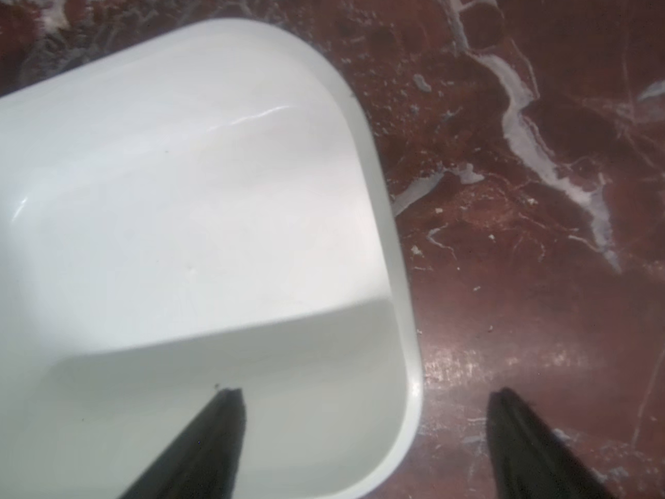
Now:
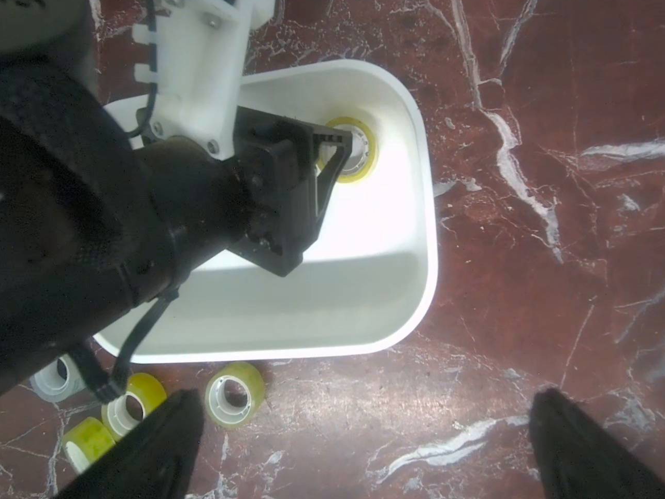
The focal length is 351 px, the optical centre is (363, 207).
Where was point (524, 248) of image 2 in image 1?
[560, 259]
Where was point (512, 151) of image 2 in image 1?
[526, 112]
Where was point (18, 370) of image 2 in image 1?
moved
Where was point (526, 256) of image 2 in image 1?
[564, 270]
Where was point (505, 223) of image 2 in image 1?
[526, 224]
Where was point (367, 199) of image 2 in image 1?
[316, 221]
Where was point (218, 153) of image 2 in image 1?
moved
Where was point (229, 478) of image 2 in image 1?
out of view
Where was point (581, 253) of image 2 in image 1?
[650, 254]
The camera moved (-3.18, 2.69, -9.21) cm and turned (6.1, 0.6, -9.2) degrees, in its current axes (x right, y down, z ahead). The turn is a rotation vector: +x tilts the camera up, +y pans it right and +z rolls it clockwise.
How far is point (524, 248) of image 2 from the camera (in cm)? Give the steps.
Match in image 1: (560, 259)
Lens distortion: small
Corrected for the turn = (560, 259) rotated by (-6.1, -0.6, 9.2) degrees = (546, 329)
Shift in y = 329 - 248 = 81 px
Pixels from centre = 329 - 207 = 122 px
Depth = (focal length * move down - pixels from centre * move ahead) / shift = (351 * 2.69 - 122 * (-9.21)) / 81 = (944.19 - (-1123.62)) / 81 = 2067.81 / 81 = 25.5 cm
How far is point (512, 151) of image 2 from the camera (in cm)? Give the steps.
Match in image 1: (526, 112)
Lens distortion: small
Corrected for the turn = (526, 112) rotated by (-6.1, -0.6, 9.2) degrees = (528, 177)
Shift in y = 177 - 151 = 26 px
Pixels from centre = 177 - 207 = -30 px
Depth = (focal length * move down - pixels from centre * move ahead) / shift = (351 * 2.69 - (-30) * (-9.21)) / 26 = (944.19 - 276.3) / 26 = 667.89 / 26 = 25.7 cm
